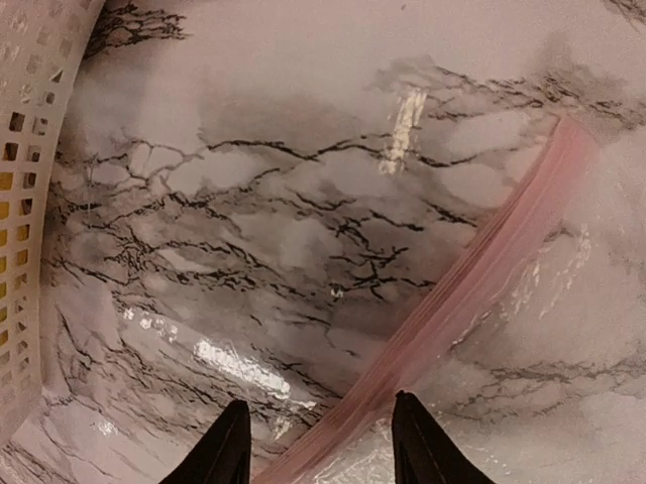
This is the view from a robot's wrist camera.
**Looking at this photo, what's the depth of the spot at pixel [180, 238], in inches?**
4.5 in.

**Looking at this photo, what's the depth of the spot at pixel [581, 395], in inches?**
3.7 in.

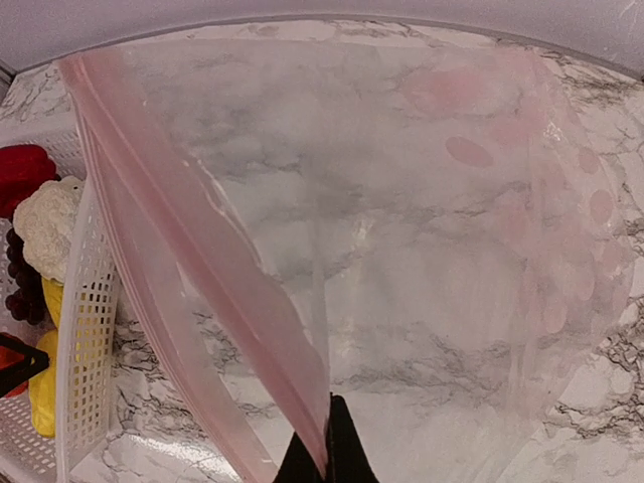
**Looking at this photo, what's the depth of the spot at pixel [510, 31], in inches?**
12.9 in.

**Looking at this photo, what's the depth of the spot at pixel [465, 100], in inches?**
12.1 in.

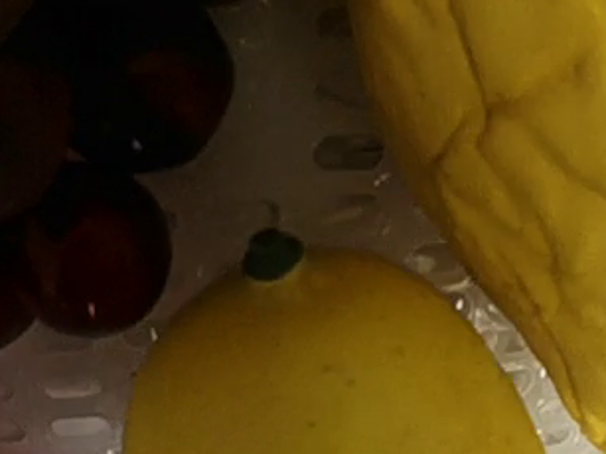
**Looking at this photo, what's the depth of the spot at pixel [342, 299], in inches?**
3.2 in.

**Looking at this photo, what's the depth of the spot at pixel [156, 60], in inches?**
2.5 in.

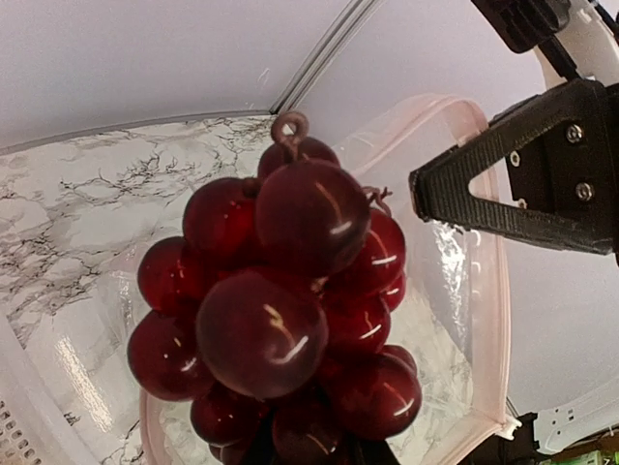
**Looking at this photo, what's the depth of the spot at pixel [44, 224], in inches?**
10.6 in.

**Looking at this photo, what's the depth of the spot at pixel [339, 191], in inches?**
2.6 in.

